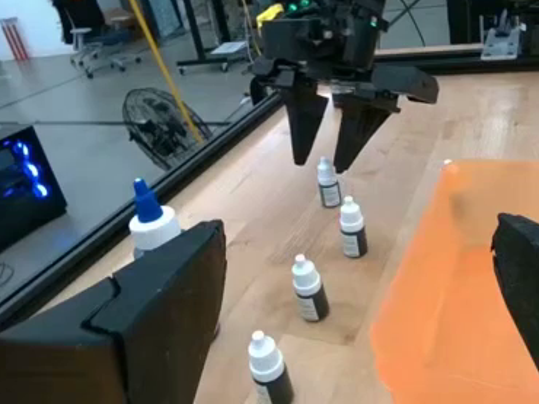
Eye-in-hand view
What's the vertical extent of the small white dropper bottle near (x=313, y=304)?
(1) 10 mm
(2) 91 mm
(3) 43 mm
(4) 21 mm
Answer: 3
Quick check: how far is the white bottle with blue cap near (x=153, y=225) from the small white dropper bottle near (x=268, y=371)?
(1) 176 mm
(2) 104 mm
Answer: 2
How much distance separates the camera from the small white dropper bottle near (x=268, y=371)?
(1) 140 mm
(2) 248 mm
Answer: 2
